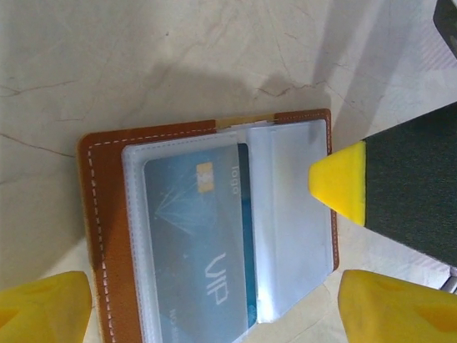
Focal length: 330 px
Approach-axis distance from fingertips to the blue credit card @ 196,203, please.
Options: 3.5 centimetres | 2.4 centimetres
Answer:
3.5 centimetres
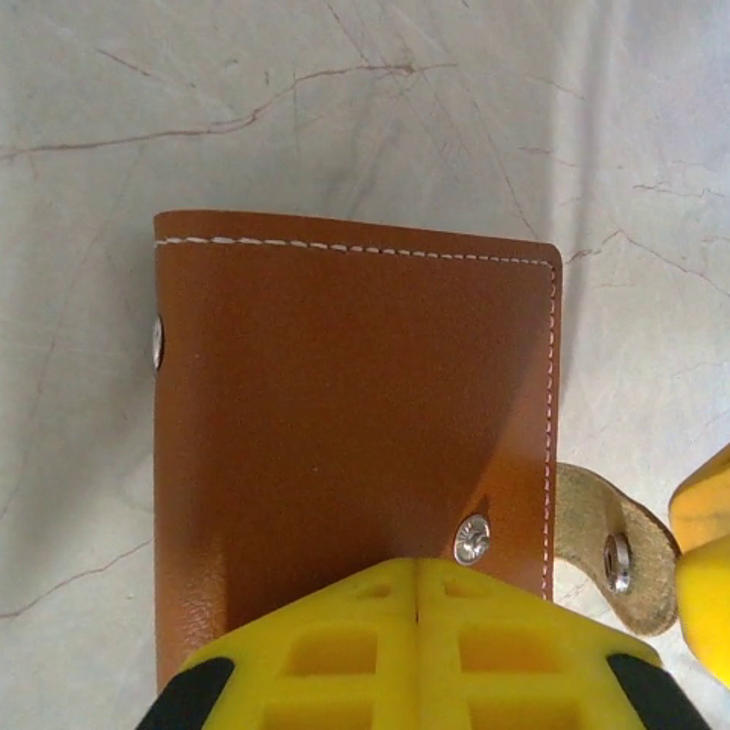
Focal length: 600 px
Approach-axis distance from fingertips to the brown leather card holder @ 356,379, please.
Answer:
0.7 centimetres
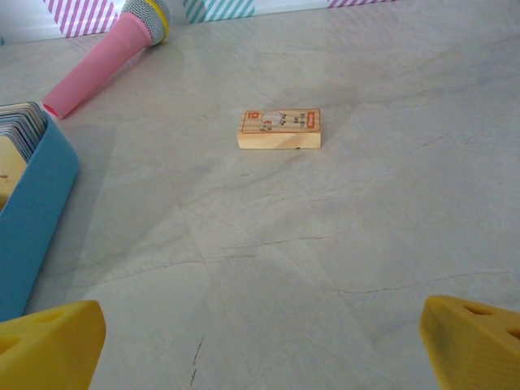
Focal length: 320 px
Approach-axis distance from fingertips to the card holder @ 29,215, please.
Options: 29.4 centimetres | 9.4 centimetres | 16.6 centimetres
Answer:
9.4 centimetres
